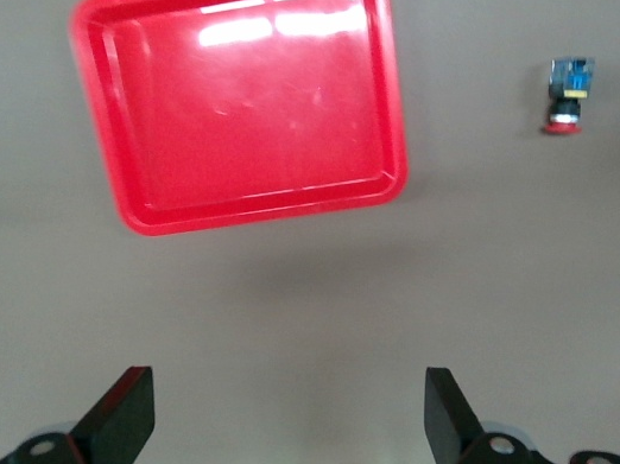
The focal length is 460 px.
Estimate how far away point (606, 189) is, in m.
0.537
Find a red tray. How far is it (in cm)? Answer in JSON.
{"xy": [242, 91], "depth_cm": 51.3}
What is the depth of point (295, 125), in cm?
52.1
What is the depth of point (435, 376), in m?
0.140
